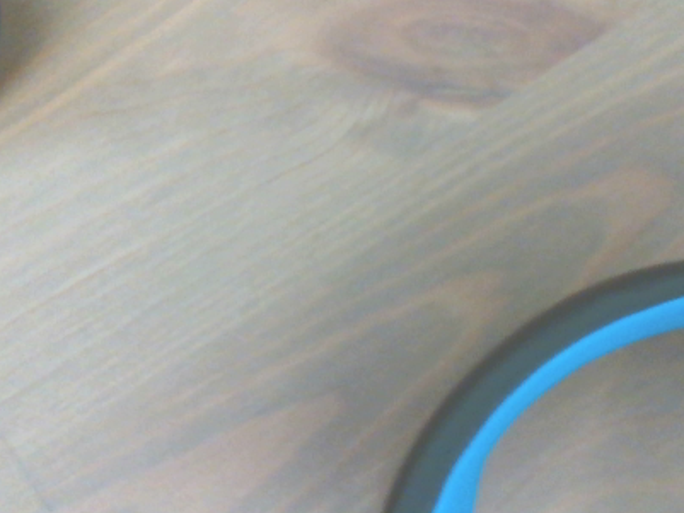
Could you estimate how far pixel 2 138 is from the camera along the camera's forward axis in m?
0.230

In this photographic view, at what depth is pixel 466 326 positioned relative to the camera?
219mm

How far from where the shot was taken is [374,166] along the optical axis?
224 millimetres

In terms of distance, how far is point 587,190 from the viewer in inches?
8.70

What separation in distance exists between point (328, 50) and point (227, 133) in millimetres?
29

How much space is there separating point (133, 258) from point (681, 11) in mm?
131

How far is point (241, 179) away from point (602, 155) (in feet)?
0.257

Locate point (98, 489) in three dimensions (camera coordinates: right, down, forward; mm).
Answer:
(-51, 49, 219)

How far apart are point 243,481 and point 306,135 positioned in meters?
0.075

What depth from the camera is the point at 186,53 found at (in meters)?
0.230

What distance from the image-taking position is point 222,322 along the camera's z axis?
0.222m

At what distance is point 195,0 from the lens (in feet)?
0.759

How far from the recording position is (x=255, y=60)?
22.8 centimetres

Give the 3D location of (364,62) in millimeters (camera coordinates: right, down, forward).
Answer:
(5, -43, 227)

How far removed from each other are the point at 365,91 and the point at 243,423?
7.6 cm

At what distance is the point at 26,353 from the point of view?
22.4 centimetres

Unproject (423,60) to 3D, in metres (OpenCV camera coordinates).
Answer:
(0.018, -0.043, 0.226)

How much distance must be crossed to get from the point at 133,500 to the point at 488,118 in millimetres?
110
